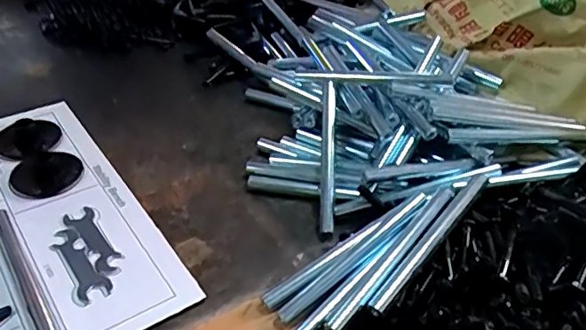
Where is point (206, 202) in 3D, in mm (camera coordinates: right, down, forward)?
(-91, 40, 581)

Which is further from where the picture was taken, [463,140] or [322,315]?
[463,140]

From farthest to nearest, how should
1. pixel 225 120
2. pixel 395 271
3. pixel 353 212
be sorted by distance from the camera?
pixel 225 120
pixel 353 212
pixel 395 271

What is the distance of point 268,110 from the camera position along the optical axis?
2.508 ft

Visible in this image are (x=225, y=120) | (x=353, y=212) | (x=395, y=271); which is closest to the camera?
(x=395, y=271)

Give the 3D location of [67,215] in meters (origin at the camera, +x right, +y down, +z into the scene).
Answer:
(-0.224, 0.050, 0.548)

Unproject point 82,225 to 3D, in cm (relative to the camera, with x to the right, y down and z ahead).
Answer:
(-20.6, 5.9, 53.9)

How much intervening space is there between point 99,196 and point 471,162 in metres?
0.389

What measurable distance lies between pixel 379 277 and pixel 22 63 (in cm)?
64.6

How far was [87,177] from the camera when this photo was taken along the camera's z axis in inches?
23.36

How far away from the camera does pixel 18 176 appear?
1.962 ft

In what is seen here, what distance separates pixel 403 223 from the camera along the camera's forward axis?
501 mm

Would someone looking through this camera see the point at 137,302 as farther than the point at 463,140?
No

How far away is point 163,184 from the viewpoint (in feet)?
1.948

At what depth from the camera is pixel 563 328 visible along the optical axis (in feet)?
1.234

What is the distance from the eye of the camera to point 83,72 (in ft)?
2.763

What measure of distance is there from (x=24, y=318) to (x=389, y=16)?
22.30 inches

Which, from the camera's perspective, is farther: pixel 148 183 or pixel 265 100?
pixel 265 100

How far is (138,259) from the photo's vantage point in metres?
0.508

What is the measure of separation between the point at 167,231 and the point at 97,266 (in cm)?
8.0

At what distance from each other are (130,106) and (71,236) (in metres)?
0.242

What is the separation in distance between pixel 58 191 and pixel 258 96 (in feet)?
0.971

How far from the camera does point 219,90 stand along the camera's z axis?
0.778 meters
